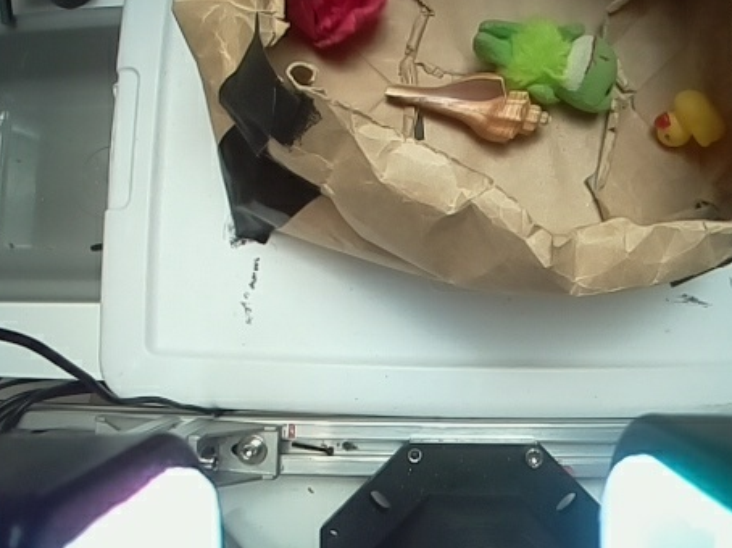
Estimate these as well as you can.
Q: Locate the duck with one point. Answer "null" if you can't see it.
A: (689, 120)
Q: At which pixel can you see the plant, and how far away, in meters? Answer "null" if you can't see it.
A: null
Q: If I'm looking through this camera, how far away is the surface at (329, 350) in meters? Just the number.
A: 0.29
